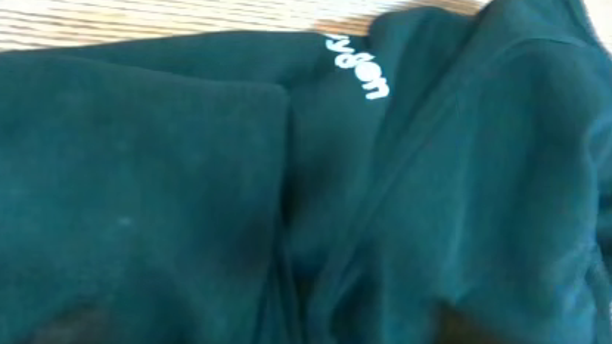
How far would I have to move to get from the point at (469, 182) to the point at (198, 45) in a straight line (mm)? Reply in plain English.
The distance of the point at (469, 182) from the point at (198, 45) is about 123 mm.
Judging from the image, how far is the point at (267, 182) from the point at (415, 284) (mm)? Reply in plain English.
Straight-line distance, the point at (267, 182) to the point at (415, 284): 75 mm.
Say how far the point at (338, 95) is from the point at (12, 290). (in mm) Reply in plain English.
The vector from the point at (338, 95) to the point at (12, 290) has a length of 130 mm.
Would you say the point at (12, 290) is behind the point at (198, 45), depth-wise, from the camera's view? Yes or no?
No.
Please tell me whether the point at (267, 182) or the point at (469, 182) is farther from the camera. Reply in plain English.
Comparing how far the point at (267, 182) and the point at (469, 182) are from the camera, the farther is the point at (469, 182).
